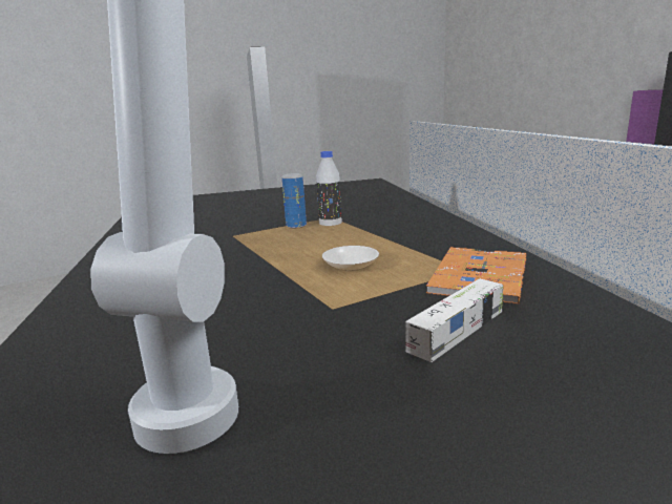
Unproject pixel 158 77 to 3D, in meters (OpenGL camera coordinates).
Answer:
(-0.148, 0.146, -0.388)

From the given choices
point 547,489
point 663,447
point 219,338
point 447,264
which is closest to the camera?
point 547,489

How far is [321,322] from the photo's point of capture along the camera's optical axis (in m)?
0.685

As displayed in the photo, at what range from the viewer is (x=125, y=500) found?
0.394 m

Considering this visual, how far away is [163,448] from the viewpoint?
1.436ft

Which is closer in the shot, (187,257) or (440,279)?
(187,257)

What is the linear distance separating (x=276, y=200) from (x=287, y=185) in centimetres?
39.7

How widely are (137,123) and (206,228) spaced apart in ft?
2.854

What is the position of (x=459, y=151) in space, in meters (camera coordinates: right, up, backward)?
(0.380, 0.309, -1.436)

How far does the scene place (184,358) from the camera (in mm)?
438

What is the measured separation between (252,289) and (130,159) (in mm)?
451

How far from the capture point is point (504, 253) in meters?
0.890

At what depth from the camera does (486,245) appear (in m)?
0.985

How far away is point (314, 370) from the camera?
22.34 inches

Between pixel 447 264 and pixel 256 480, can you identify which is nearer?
pixel 256 480

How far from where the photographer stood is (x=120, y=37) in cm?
38.2

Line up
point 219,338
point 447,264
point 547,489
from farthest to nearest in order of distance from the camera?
point 447,264
point 219,338
point 547,489

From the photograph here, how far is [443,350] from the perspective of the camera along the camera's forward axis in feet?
1.917

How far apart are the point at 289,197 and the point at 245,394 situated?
0.699 m

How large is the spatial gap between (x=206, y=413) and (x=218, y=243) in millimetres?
699

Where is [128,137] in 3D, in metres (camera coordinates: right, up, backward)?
(-0.175, 0.097, -0.392)

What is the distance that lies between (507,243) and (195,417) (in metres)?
0.763
